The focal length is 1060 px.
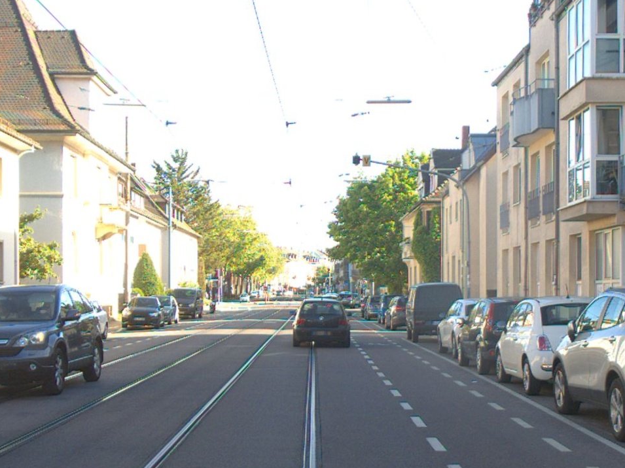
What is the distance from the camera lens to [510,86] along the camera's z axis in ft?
125

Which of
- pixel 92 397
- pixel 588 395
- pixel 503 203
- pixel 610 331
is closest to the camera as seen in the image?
pixel 610 331

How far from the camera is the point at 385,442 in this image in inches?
434

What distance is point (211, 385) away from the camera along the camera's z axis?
17.5 meters

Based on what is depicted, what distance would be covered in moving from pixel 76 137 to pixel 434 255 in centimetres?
2498

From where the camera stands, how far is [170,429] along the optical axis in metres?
11.8

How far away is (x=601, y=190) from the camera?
2492cm

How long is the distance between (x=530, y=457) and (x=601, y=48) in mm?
16801

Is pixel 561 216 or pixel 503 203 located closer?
pixel 561 216

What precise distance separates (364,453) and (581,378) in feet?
14.1

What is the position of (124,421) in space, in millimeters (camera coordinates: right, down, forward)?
(-2251, 2150, 12619)

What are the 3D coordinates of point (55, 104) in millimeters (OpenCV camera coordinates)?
(-12041, -5783, 50216)

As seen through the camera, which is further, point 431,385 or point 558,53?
point 558,53

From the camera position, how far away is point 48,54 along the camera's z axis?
5396 centimetres

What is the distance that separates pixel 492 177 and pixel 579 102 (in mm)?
21592

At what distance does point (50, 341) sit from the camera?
15.9 meters

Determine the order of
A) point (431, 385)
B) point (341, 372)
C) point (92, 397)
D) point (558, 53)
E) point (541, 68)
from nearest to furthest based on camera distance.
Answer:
1. point (92, 397)
2. point (431, 385)
3. point (341, 372)
4. point (558, 53)
5. point (541, 68)

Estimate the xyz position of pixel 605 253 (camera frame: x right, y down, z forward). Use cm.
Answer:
(724, 45, 2597)

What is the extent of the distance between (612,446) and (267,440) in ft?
11.8

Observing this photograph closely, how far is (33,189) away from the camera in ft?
158

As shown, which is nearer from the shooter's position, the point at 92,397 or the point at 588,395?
the point at 588,395

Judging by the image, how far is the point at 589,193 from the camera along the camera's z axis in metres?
24.7

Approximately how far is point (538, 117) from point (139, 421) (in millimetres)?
20639
